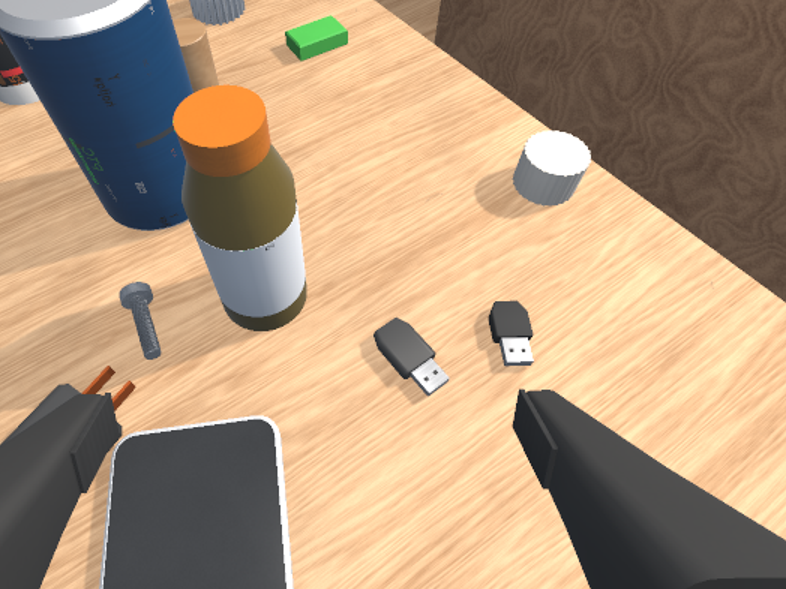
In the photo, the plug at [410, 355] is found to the right of the gripper.
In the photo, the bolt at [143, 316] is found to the left of the gripper.
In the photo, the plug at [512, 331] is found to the right of the gripper.
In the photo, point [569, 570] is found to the right of the gripper.
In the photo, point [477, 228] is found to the right of the gripper.
